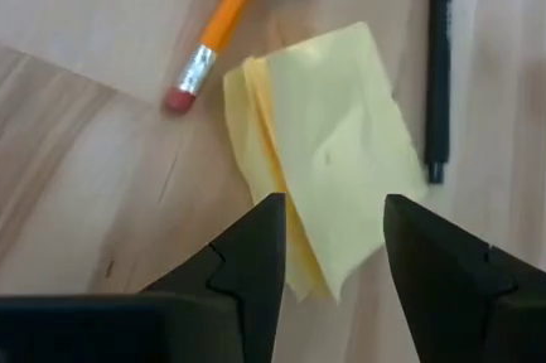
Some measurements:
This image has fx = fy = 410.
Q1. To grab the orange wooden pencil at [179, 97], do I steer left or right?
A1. To line up with the orange wooden pencil at [179, 97], the gripper must shift left.

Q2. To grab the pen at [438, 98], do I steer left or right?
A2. To line up with the pen at [438, 98], the gripper must shift right.

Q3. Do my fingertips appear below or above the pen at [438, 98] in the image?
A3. The fingertips appear below the pen at [438, 98] in the image.

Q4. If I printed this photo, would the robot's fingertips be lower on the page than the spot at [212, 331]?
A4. No.

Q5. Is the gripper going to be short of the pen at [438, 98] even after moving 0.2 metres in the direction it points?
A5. no

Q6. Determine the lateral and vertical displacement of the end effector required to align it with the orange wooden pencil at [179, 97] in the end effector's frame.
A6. In the end effector's frame, pointing the fingers straight at the orange wooden pencil at [179, 97] calls for a shift of 0.044 metres left and 0.027 metres up.

